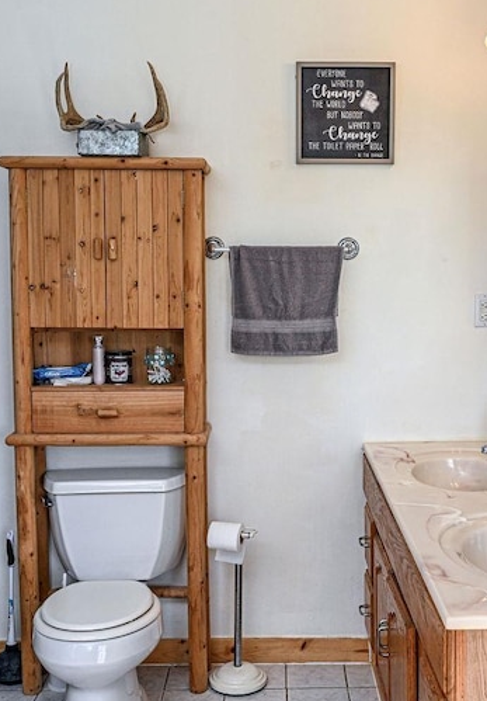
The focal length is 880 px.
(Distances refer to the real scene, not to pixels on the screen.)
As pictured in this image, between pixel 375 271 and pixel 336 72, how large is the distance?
0.66m

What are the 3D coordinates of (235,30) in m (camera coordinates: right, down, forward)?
(-0.02, -1.04, 2.94)

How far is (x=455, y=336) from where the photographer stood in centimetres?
299

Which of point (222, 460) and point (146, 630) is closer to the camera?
point (146, 630)

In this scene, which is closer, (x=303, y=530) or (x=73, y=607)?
(x=73, y=607)

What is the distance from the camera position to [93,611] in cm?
255

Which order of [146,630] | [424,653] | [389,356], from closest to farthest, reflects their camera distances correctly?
[424,653] < [146,630] < [389,356]

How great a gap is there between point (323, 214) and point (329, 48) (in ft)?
1.75

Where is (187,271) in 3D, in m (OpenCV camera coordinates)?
(-0.17, -0.25, 2.81)

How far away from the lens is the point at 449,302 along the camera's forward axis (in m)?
2.99

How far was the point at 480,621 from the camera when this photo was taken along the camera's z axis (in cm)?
153

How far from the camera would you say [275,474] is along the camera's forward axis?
306 centimetres

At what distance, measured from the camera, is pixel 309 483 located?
3.05 metres

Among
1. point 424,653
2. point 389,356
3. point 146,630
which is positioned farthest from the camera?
point 389,356

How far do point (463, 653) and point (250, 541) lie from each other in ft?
5.12

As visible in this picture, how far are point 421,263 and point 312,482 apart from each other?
84cm

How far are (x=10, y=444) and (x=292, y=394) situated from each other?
94 cm

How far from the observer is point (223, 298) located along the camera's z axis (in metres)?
3.00

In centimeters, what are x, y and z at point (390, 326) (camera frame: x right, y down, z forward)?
(50, -8, 300)

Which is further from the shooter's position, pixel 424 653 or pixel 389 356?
pixel 389 356

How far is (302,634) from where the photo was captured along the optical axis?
10.2ft

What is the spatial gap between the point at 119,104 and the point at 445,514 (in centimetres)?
173

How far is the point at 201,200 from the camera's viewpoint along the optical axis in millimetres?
2791
